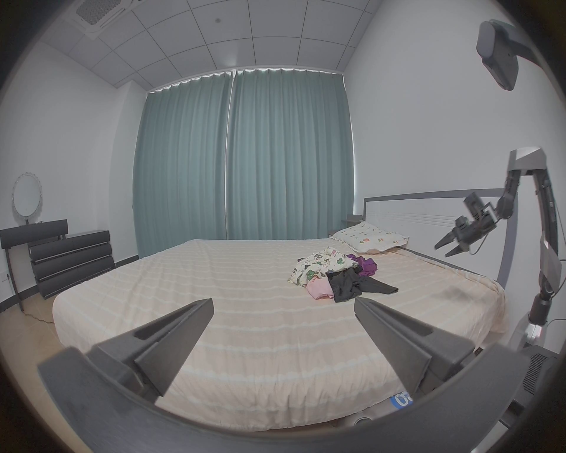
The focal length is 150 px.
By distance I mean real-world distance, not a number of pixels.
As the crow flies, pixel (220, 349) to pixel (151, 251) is 251 cm.
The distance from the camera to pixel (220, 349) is 29 cm.
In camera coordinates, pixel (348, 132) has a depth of 182 cm.
